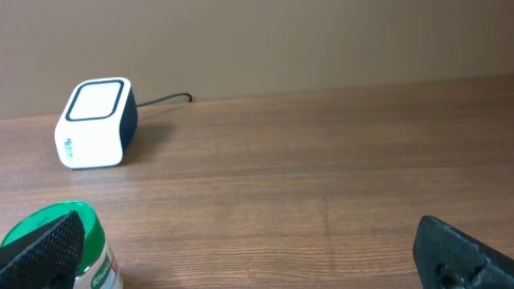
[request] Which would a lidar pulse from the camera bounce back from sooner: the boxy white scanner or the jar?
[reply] the jar
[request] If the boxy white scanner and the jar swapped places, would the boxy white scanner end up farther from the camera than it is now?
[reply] no
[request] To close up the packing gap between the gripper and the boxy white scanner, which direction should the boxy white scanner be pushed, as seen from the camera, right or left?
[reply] right
